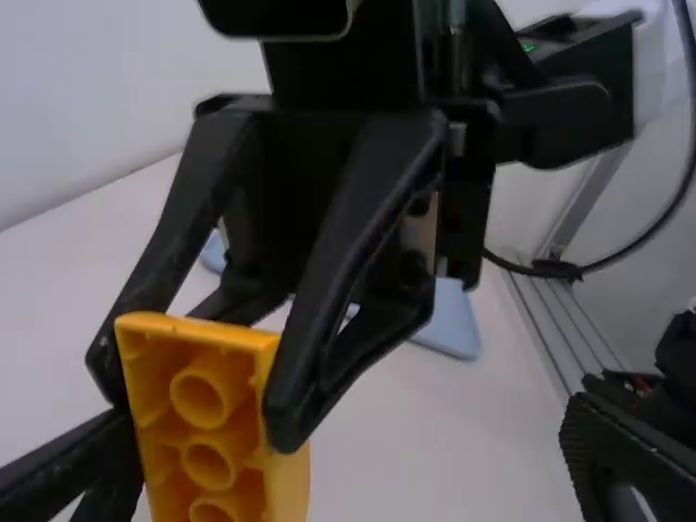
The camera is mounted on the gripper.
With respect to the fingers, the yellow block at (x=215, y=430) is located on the left.
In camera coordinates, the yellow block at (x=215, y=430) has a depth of 8 centimeters.
